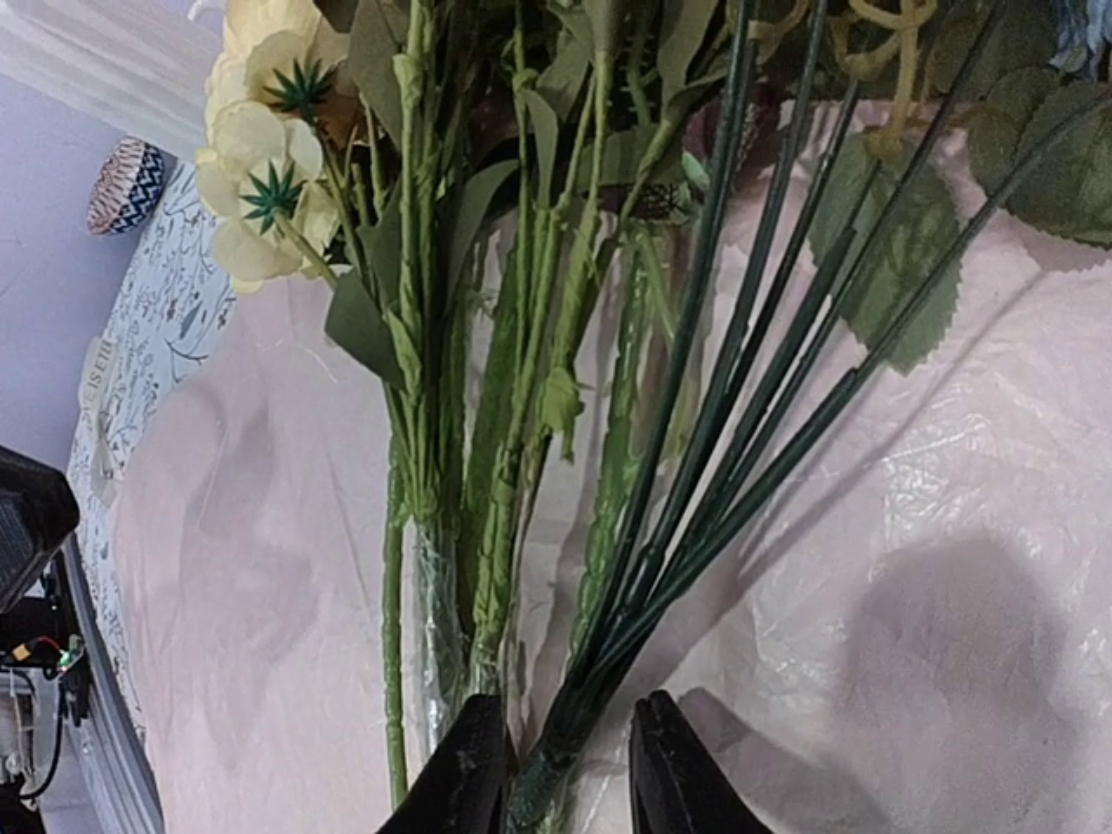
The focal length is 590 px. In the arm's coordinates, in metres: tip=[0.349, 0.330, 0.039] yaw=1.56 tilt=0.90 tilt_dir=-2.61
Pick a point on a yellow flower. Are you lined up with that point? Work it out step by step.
Yellow flower: at (256, 148)
Going straight down, the gripper lands at: (583, 710)
Offset right in the picture ≈ -0.068 m
Offset up in the picture ≈ 0.133 m
Picture right, in the arm's axes = (cos(yaw), sin(yaw)) = (cos(1.56), sin(1.56)) = (0.011, 1.000)
Picture up, in the arm's axes = (-sin(yaw), cos(yaw)) = (-1.000, 0.011)
Move = offset right · picture right + offset up · picture up = -0.068 · (0.011, 1.000) + 0.133 · (-1.000, 0.011) = (-0.134, -0.067) m
Goal = tip + move = (0.349, 0.330) + (-0.134, -0.067) = (0.215, 0.263) m
Distance to move = √((-0.134)² + (-0.067)²) = 0.150 m
Lined up (within 0.02 m)? 0.150 ≥ 0.02, so no
